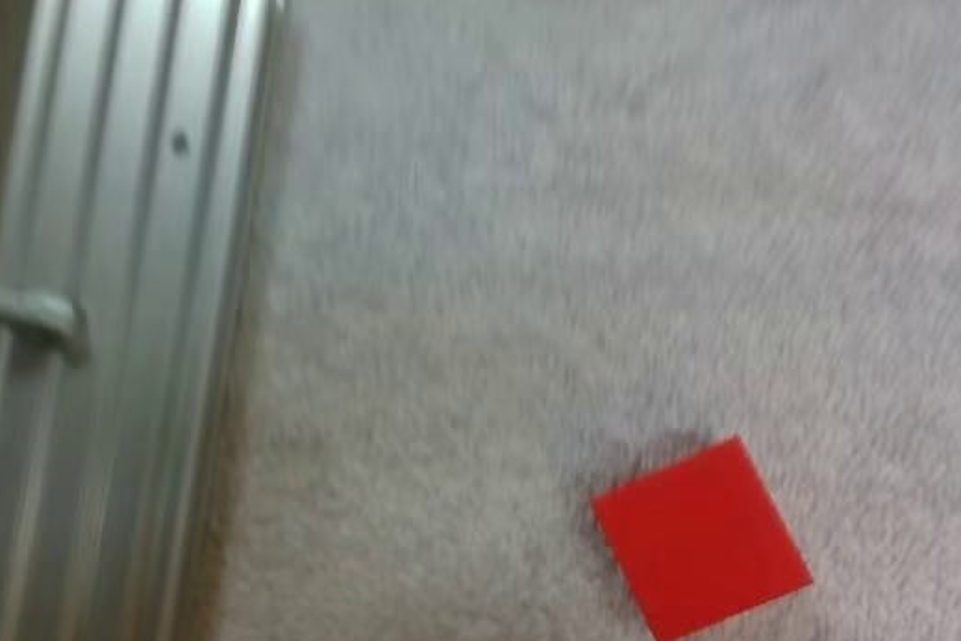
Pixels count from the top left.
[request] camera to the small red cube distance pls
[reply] 27 cm
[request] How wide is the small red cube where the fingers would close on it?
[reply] 4 cm
